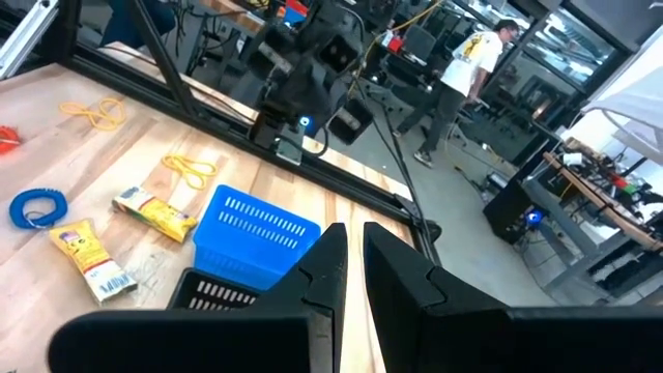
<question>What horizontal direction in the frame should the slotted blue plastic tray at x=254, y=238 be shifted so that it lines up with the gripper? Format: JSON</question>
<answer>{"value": "right"}</answer>
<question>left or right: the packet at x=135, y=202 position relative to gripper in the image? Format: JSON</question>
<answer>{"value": "left"}</answer>
